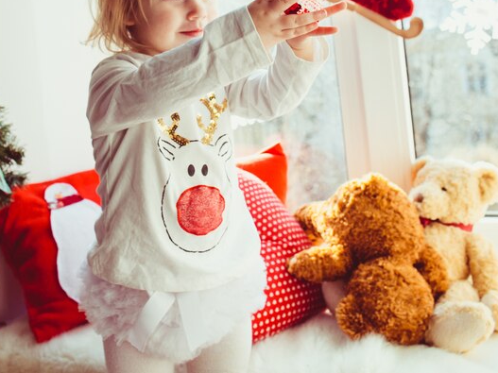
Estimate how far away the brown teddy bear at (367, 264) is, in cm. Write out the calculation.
Edges: (370, 173), (370, 333)
Physical span ~ 29.7 cm
Span in the image = 333 - 173 = 160 px
Focal length ~ 610 px
Depth = focal length * physical span / span in the image = 610 * 29.7 / 160 = 113.2 cm
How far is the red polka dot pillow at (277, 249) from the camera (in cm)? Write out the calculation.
Edges: (244, 170), (259, 341)
Physical span ~ 34.0 cm
Span in the image = sqrt((259 - 244)**2 + (341 - 170)**2) = 172 px
Depth = focal length * physical span / span in the image = 610 * 34.0 / 172 = 120.6 cm
